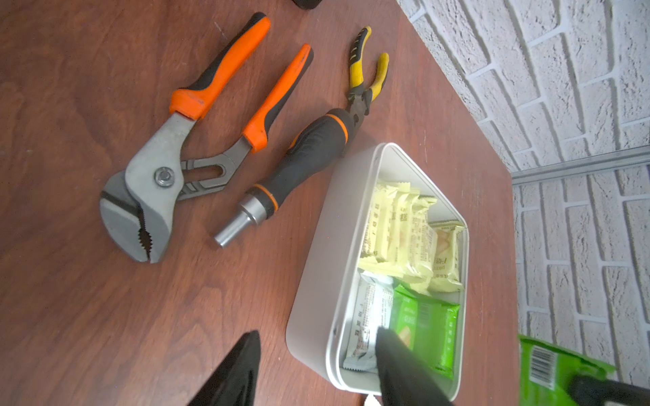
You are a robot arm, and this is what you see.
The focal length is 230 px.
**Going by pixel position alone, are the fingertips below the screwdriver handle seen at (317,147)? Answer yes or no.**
yes

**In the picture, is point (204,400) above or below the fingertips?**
below

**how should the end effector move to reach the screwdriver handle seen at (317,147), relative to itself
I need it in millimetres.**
left 3 millimetres; up 46 millimetres; forward 119 millimetres

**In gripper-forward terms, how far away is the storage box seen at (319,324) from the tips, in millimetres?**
43 millimetres

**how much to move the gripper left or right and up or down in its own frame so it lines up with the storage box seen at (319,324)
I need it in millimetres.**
left 1 millimetre; down 50 millimetres

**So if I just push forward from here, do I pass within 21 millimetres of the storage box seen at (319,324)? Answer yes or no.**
no

